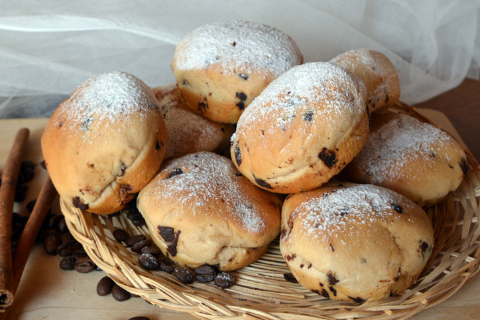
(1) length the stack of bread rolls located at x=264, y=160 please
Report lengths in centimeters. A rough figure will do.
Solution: 22 cm
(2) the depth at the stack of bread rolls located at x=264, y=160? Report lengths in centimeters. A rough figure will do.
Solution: 28 cm
